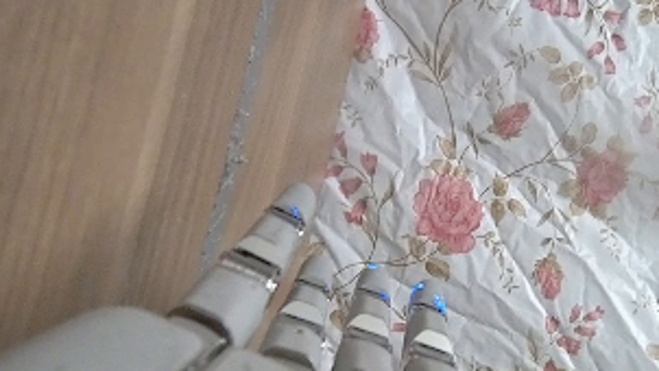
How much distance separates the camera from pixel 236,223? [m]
0.31 metres

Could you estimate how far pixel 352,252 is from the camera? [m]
0.54 metres

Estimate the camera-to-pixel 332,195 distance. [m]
0.55 metres

